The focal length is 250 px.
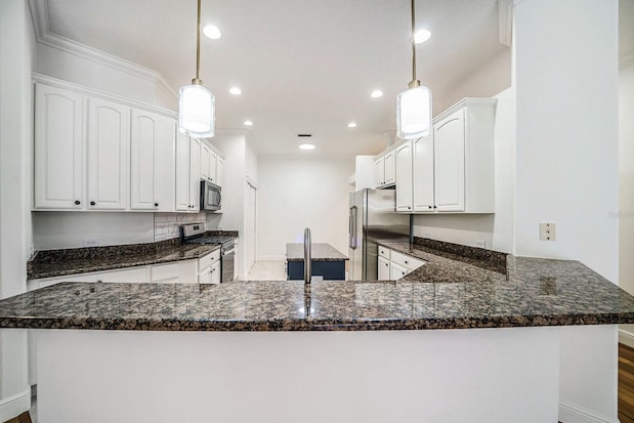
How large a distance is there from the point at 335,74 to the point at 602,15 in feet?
6.18

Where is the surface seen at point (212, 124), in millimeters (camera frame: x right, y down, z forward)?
(-568, -473, 1375)

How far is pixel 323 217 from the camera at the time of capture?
21.4ft

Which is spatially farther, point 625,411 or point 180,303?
point 625,411

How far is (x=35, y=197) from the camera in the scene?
5.80 ft

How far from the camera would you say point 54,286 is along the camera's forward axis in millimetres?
946

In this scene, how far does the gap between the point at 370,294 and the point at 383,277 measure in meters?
2.65

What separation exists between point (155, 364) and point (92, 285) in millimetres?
451

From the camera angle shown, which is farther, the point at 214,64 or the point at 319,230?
the point at 319,230

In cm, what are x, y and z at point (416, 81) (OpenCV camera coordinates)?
(49, -65, 126)

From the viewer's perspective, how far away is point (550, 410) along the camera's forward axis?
0.84m

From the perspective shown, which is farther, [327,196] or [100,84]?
[327,196]

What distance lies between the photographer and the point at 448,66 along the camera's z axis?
2.50 metres

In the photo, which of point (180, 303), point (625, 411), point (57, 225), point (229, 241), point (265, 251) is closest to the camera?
point (180, 303)

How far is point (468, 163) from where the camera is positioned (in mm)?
2242

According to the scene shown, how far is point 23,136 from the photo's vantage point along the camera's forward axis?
62.5 inches

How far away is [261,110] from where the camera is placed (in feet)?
11.6

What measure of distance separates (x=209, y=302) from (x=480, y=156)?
2.42 metres

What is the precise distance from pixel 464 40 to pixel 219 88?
8.16 ft

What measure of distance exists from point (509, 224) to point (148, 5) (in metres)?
3.18

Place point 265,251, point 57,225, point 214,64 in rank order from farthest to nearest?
point 265,251 → point 214,64 → point 57,225

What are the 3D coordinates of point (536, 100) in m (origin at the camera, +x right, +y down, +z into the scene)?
(1.39, -0.70, 1.60)

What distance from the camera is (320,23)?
1.94 meters
